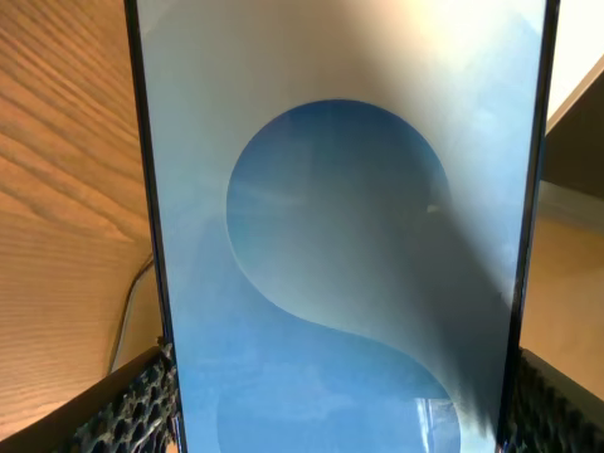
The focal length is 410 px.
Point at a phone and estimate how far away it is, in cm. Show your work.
Pixel: (344, 113)
Opposite edges: (152, 226), (530, 226)
Span in the image = 530 - 152 = 378 px
Physical span ≈ 7.6 cm
Depth = focal length × physical span / span in the image = 410 × 7.6 / 378 = 8.2 cm
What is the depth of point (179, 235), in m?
0.082
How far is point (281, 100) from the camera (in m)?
0.076
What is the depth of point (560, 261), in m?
0.892
